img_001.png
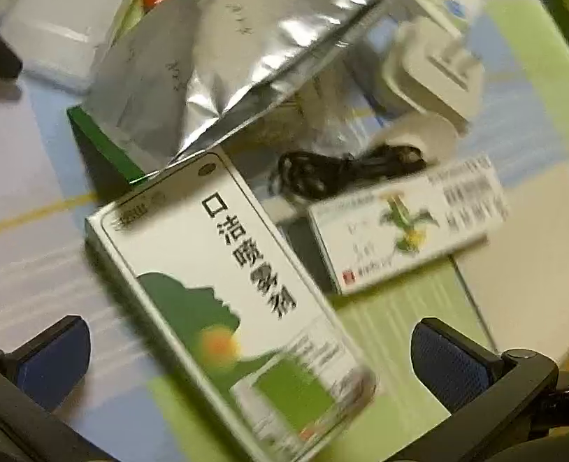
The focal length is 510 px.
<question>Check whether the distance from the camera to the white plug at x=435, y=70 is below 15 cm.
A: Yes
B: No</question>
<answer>B: No</answer>
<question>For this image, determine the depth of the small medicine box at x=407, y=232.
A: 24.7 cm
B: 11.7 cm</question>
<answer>A: 24.7 cm</answer>
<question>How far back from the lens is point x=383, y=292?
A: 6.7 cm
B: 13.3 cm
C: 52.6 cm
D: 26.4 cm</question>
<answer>D: 26.4 cm</answer>
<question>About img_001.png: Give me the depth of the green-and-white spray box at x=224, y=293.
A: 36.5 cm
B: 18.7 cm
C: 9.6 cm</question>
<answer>B: 18.7 cm</answer>
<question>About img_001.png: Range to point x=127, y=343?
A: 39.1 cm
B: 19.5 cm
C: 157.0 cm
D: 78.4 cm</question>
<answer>B: 19.5 cm</answer>
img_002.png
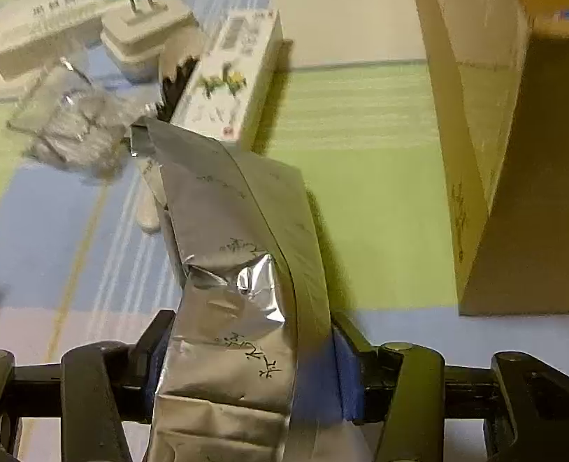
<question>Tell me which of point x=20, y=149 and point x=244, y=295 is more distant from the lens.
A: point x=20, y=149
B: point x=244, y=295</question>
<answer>A: point x=20, y=149</answer>
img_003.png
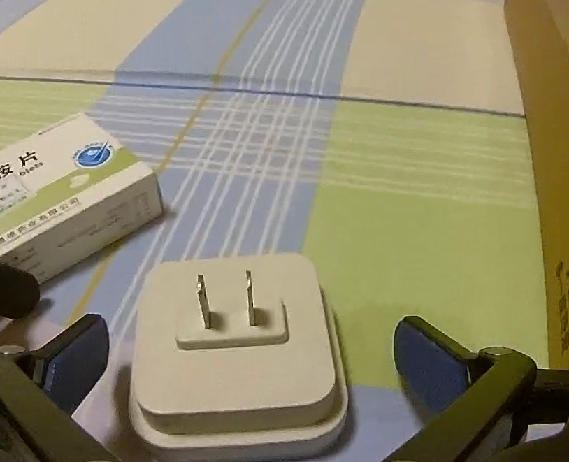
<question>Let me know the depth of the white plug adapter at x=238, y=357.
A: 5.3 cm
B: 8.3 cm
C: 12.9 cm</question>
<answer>C: 12.9 cm</answer>
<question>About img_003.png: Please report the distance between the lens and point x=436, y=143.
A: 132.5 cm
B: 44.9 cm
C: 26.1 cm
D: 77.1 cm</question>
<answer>C: 26.1 cm</answer>
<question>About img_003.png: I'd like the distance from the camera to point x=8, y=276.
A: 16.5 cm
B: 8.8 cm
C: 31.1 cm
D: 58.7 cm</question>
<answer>A: 16.5 cm</answer>
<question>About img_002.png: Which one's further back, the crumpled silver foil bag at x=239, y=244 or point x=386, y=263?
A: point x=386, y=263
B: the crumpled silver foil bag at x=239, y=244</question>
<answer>A: point x=386, y=263</answer>
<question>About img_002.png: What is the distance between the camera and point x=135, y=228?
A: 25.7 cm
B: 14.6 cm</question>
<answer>A: 25.7 cm</answer>
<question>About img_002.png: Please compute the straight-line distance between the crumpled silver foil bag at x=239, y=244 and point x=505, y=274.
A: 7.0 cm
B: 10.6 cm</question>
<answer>B: 10.6 cm</answer>
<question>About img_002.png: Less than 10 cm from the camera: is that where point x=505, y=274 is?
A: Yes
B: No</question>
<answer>B: No</answer>
